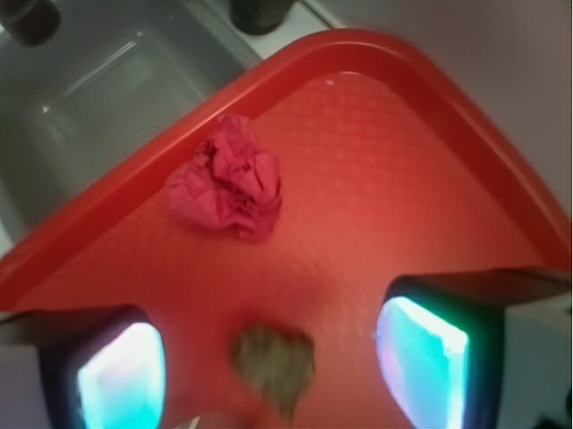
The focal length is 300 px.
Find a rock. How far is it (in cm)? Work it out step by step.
Position in the image: (276, 363)
Edge pixels: (247, 329), (307, 388)
Size in pixels = sqrt((307 - 247)^2 + (388 - 329)^2) = 84 px
True size: about 3.1 cm
Distance from the camera = focal length * true size / size in pixels = 300 * 3.1 / 84 = 11.1 cm
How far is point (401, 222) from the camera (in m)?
0.145
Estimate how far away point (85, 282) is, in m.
0.141
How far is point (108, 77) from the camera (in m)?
0.224
